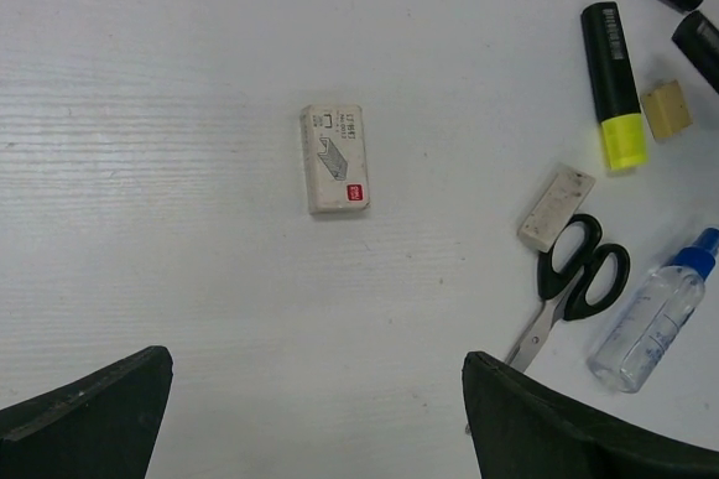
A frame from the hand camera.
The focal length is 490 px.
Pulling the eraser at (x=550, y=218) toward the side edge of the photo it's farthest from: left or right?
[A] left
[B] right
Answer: [A]
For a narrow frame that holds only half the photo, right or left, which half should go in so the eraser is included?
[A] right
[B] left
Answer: [A]
